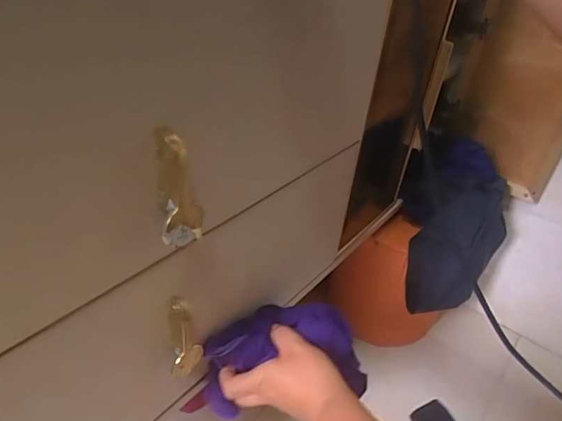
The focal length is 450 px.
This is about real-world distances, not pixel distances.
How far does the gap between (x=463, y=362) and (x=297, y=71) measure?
0.711 metres

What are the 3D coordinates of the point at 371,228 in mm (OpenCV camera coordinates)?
(144, 27, 717)

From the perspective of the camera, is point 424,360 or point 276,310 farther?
point 424,360

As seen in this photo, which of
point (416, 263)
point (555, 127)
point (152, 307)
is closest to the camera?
point (152, 307)

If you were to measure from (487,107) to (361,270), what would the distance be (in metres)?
0.381

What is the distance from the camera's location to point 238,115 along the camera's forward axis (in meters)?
0.455

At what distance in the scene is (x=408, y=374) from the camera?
0.881 meters

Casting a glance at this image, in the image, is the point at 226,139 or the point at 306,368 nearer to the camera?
the point at 306,368

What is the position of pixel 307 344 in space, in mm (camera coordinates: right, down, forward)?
(26, 130, 443)

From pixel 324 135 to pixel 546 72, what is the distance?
510 millimetres

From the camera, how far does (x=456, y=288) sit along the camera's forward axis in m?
0.757

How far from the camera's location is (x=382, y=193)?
76.4cm

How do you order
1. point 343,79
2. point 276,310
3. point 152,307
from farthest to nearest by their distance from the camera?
point 276,310 → point 343,79 → point 152,307

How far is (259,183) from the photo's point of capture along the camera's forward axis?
524 millimetres

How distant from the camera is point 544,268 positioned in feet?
2.822

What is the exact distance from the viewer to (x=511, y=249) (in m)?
0.890

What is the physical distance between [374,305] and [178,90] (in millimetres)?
583

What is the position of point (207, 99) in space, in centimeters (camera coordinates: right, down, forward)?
(-7.1, -10.7, 43.0)

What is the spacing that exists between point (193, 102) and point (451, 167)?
50.2 cm

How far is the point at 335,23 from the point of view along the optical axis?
388mm

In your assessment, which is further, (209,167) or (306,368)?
(209,167)

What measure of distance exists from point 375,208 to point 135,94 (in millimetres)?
485

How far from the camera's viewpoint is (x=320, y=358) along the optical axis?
1.415 feet
